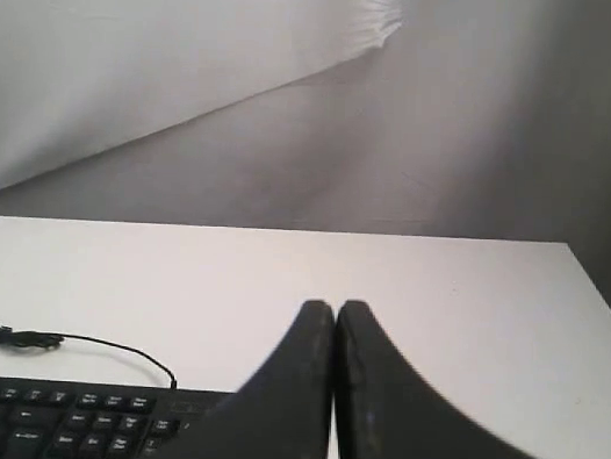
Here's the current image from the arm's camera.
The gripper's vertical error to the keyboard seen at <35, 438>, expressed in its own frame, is 22.0 cm down.
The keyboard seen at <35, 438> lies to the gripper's left.
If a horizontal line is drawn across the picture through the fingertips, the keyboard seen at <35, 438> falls below it.
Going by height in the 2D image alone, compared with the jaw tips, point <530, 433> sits lower.
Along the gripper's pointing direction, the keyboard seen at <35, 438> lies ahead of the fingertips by 22.8 cm.
